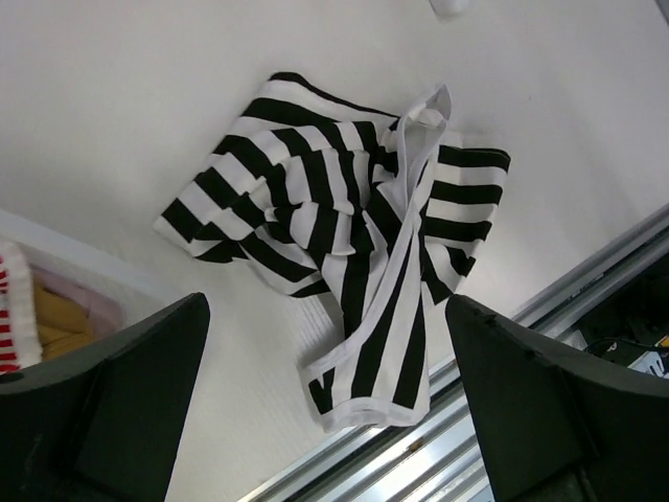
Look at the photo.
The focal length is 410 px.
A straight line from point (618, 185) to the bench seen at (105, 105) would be 21.6 inches long.
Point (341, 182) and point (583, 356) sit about 10.9 inches from each other.
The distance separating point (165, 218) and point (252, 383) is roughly 6.3 inches.
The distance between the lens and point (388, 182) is 13.6 inches.
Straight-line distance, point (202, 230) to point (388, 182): 6.2 inches.
